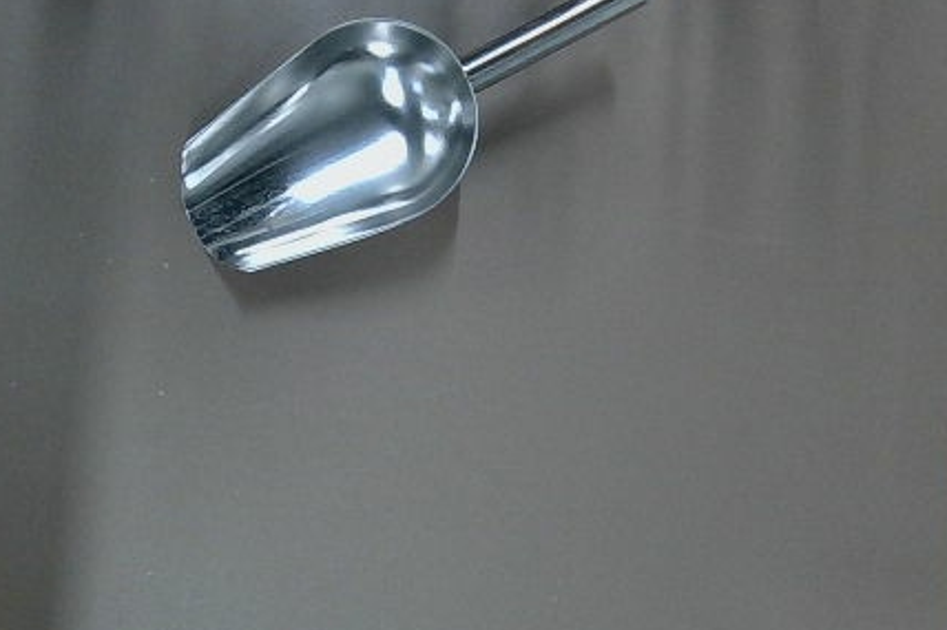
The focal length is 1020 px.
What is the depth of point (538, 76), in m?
0.526
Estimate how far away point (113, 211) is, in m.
0.504
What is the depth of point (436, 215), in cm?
51.6
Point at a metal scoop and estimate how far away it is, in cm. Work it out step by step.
Position in the image: (355, 135)
Edges: (362, 20), (463, 173)
Size in the image = sqrt((463 - 362)^2 + (173 - 20)^2) = 183 px
True size ≈ 8.6 cm
Distance = focal length * true size / size in the image = 1020 * 8.6 / 183 = 47.9 cm
